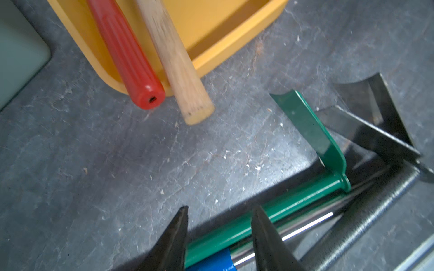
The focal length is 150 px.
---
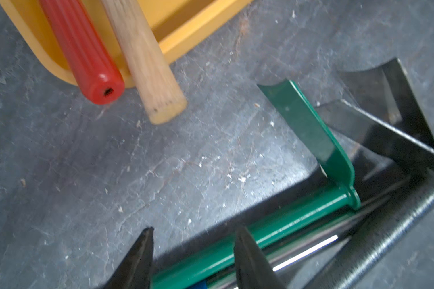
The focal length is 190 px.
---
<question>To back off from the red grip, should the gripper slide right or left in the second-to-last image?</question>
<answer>Right.</answer>
